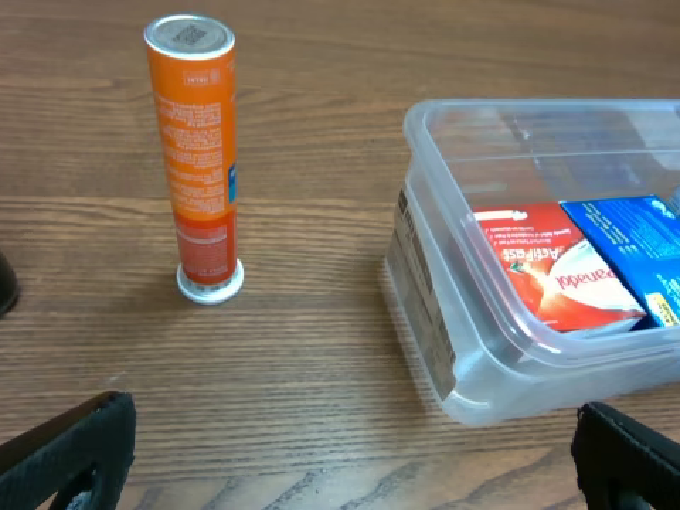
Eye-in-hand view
### gripper to the orange-banded bottle @ (189, 40): go left or go right?
A: right
B: left
B

### Is the container @ (503, 153) left or right of the gripper, and by how much?
A: left: 0.09 m
B: right: 0.09 m
B

### Distance from the jaw tips to the container @ (503, 153) along the approach axis?
A: 0.19 m
B: 0.81 m
C: 0.39 m
A

### To get the orange-banded bottle @ (189, 40) straight ahead of the gripper, up or down in its camera view?
A: up
B: down
A

